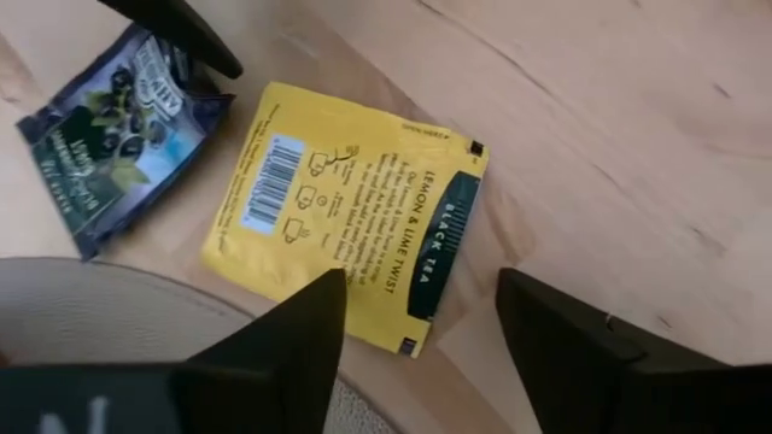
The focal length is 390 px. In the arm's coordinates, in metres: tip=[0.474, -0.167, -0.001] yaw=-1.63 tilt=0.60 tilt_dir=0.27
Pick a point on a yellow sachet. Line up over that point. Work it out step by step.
Yellow sachet: pixel (352, 210)
Going straight down, the gripper lands at: (425, 288)
Offset right in the image ≈ -0.018 m
Offset up in the image ≈ 0.022 m
Image right, in the arm's axes = (cos(yaw), sin(yaw)) = (cos(-1.63), sin(-1.63)) = (-0.059, -0.998)
Image up, in the arm's axes = (-sin(yaw), cos(yaw)) = (0.998, -0.059)
Move = offset right * image right + offset up * image up = -0.018 * (-0.059, -0.998) + 0.022 * (0.998, -0.059) = (0.023, 0.017) m
New position = tip + move = (0.474, -0.167) + (0.023, 0.017) = (0.497, -0.150) m
Distance to move = sqrt(0.023^2 + 0.017^2) = 0.029 m
Lined up already (within 0.02 m)? 0.029 >= 0.02, so no
